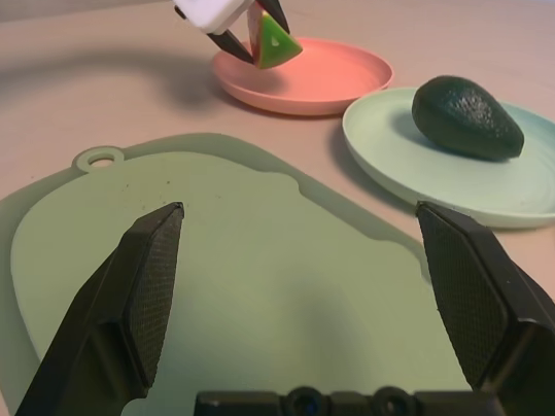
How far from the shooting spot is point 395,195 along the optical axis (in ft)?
0.967

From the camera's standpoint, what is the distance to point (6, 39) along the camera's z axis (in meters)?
0.519

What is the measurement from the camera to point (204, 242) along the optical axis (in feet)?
0.842

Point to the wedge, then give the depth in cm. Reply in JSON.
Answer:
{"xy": [278, 42], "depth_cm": 34.7}

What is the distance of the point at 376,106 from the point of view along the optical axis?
1.271 ft

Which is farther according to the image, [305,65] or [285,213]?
[305,65]

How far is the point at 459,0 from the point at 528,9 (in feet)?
0.387

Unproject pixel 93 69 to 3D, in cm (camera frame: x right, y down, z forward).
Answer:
(-21.7, -16.3, 46.3)

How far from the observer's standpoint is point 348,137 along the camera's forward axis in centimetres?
31.9

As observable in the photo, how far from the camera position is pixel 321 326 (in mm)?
215

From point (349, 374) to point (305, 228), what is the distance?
0.335ft

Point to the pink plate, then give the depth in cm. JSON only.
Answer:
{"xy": [324, 78], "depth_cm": 45.0}

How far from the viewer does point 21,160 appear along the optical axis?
1.028 ft

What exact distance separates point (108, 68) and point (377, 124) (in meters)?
0.320

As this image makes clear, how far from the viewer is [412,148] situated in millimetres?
352

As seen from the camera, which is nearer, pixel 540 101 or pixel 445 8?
pixel 540 101

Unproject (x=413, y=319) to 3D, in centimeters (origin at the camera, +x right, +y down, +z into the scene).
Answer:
(7.3, 6.0, 22.3)

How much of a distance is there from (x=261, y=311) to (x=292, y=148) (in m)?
0.171

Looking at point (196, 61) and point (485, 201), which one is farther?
point (196, 61)
